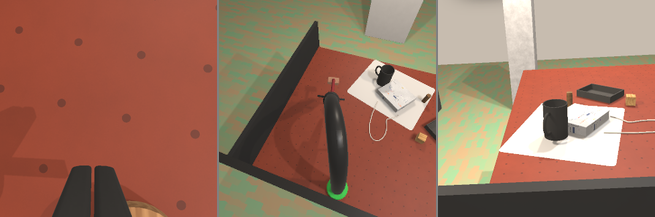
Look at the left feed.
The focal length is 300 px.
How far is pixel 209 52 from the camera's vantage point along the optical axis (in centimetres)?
19.9

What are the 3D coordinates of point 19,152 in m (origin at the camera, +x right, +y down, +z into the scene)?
(-0.059, 0.029, 0.194)

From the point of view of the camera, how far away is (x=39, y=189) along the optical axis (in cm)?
18.8

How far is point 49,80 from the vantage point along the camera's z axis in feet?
0.662

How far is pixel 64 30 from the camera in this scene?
208 millimetres

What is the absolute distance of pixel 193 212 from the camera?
181mm

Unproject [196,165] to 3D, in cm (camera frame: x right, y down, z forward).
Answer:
(5.5, 3.5, 18.6)

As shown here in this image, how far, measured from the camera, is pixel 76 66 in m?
0.203

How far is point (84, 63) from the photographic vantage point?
0.203 metres

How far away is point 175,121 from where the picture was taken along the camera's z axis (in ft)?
0.630

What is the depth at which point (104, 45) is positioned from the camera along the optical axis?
204mm
